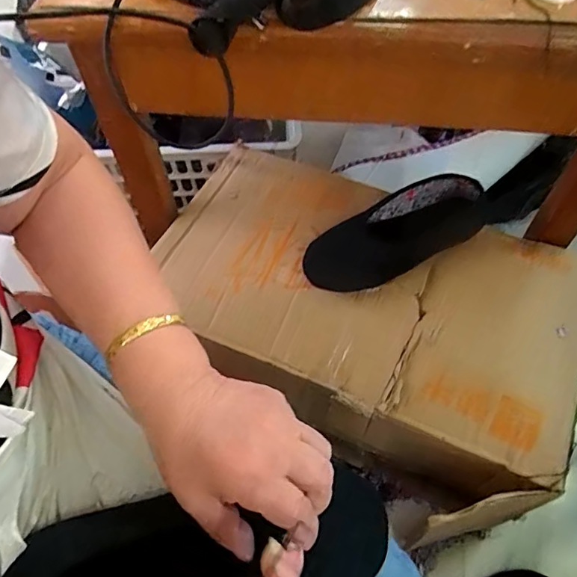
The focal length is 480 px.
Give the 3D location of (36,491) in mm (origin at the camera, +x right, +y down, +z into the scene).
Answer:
(-181, 146, 346)

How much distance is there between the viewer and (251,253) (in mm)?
637

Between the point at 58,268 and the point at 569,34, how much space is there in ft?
1.480

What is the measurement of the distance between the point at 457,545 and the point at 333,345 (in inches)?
14.96

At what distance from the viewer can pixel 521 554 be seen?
2.239 ft

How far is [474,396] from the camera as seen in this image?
52.9 cm

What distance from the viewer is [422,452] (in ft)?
1.866

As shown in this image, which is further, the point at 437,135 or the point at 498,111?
the point at 437,135

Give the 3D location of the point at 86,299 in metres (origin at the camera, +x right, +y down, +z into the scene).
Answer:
(-0.136, 0.007, 0.325)

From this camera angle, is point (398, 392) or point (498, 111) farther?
point (398, 392)

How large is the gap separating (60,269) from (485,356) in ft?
1.463

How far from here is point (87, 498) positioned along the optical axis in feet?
1.170

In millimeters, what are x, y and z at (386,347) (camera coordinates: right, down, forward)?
(115, 70, 562)

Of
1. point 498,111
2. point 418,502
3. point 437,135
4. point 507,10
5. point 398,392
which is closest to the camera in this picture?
point 507,10

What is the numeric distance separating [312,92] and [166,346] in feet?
0.979

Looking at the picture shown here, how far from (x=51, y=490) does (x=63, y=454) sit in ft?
0.083

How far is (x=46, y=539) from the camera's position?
333 millimetres

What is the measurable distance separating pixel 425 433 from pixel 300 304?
20.7 centimetres

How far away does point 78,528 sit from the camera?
33.9cm

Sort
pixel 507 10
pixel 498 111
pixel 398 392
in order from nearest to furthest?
pixel 507 10 → pixel 498 111 → pixel 398 392

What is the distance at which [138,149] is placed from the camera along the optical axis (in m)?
0.580

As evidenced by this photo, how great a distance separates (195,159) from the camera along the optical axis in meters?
0.808

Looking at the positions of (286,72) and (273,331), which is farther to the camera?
(273,331)
